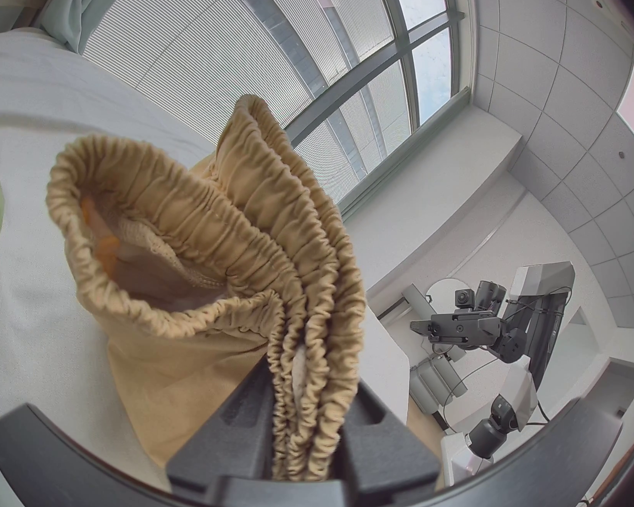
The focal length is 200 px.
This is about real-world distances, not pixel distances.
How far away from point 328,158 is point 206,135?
1.002m

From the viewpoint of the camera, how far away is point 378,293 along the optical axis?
2.543 m

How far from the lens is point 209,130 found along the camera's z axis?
94.1 centimetres

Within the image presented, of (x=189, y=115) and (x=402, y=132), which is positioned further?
(x=402, y=132)

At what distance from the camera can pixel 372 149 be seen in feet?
6.007

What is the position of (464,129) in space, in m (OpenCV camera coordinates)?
(1.737, -1.396, 1.780)

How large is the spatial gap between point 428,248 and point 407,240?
0.499 metres

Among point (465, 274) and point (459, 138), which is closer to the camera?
point (459, 138)

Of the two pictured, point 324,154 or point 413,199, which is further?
point 413,199

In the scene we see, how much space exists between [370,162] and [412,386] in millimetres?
2574

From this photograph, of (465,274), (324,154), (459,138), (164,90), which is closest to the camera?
(164,90)

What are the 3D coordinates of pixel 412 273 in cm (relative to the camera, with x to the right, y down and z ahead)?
(125.2, 27.0, 251.2)

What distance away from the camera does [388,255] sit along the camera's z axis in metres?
1.997

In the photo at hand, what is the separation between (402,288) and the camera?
2517 millimetres

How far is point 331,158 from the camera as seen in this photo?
1.626 meters

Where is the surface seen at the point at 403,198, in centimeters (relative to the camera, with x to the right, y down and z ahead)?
(92.6, -57.1, 199.6)

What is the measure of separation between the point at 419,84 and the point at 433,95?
0.364m

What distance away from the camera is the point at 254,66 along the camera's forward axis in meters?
0.803

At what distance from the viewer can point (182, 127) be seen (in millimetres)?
641

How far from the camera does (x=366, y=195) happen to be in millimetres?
2083

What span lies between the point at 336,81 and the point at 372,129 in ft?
2.014

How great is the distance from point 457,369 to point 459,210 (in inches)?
73.55

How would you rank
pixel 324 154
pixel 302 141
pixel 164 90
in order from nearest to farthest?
pixel 164 90 → pixel 302 141 → pixel 324 154
